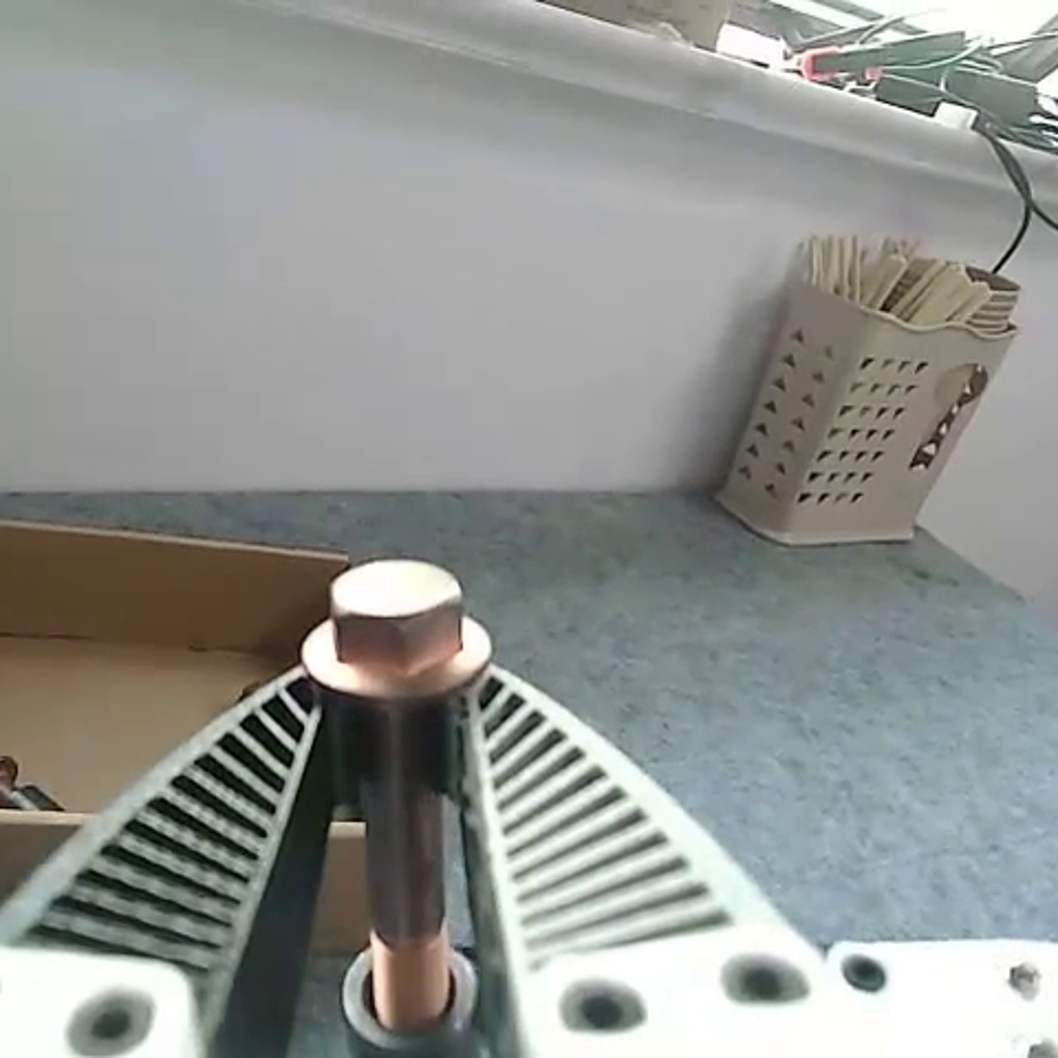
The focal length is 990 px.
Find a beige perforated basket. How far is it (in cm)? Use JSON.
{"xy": [871, 389], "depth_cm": 61.1}
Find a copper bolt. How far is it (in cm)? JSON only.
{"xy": [395, 818], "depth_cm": 12.5}
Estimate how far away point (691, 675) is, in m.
0.49
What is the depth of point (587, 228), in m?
0.55
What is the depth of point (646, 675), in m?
0.48
